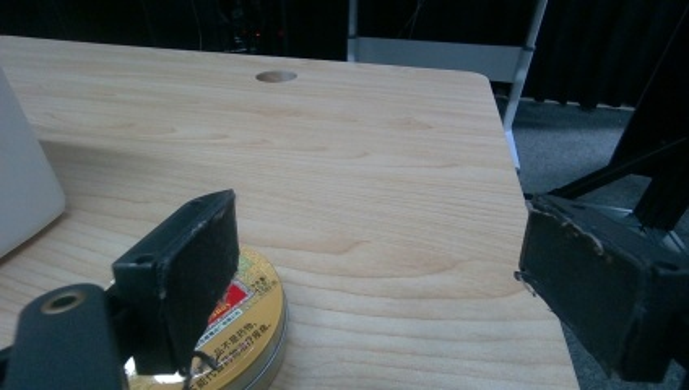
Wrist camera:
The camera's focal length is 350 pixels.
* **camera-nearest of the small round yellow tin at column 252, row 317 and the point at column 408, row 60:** The small round yellow tin at column 252, row 317
